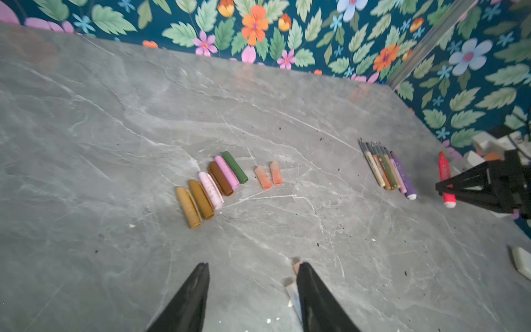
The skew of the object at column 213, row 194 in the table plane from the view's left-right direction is 55 degrees.
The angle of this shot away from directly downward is 41 degrees.
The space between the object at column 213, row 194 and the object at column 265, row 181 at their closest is 7.0 cm.
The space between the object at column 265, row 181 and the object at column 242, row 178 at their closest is 2.6 cm.
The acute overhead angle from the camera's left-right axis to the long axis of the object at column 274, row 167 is 77 degrees.
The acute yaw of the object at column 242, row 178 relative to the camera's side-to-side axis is 50 degrees.
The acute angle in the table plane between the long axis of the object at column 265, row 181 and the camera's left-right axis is 61 degrees.
